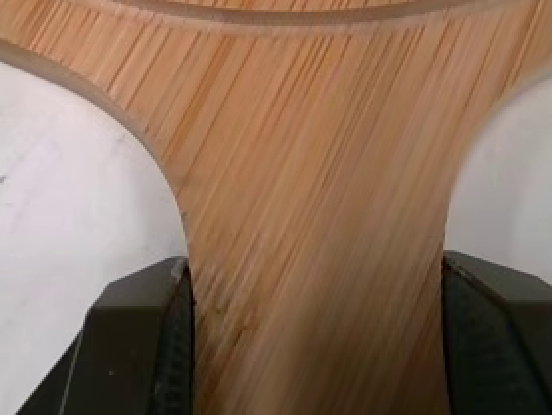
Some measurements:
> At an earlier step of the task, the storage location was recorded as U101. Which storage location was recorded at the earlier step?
U101
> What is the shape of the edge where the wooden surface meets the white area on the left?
A smooth curve
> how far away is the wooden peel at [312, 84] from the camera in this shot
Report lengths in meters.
Roughly 0.101 m.
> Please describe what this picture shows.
The picture shows a close view of a brown wooden item with streaked grain and curved edges, flanked by white areas, with two dark gripper fingers at the bottom.
